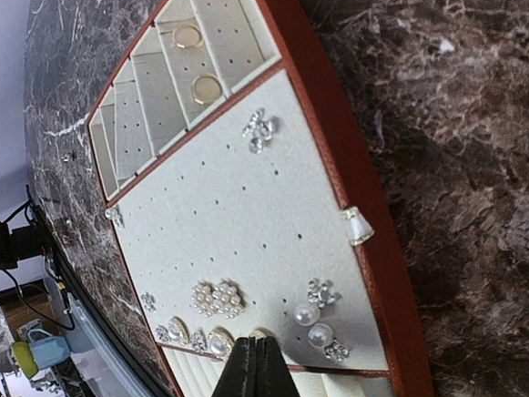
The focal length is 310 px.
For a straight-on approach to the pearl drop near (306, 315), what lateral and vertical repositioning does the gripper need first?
Needs 14 mm to the right and 21 mm up to point at the pearl drop near (306, 315).

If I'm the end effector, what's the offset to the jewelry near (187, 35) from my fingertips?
You'd move 29 mm to the left, 95 mm up and 72 mm forward.

